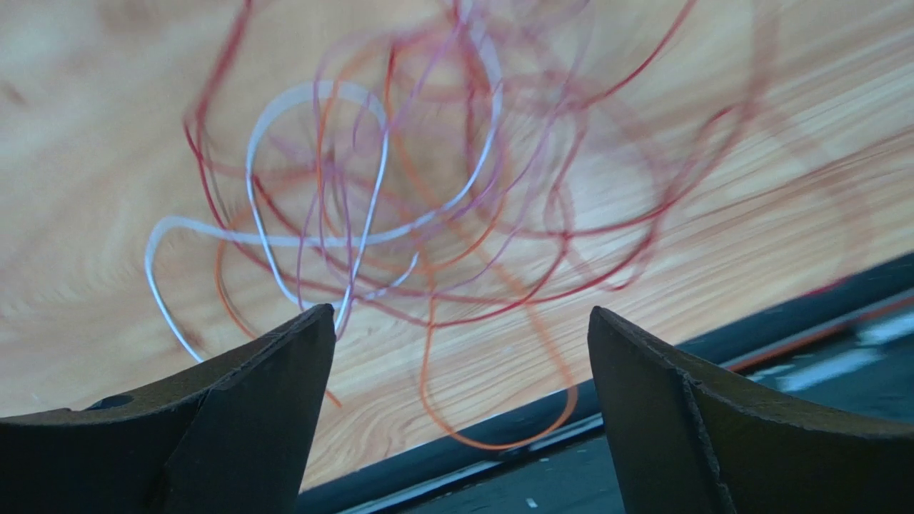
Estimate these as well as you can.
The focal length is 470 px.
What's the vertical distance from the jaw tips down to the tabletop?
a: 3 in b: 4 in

b

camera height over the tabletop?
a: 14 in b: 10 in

b

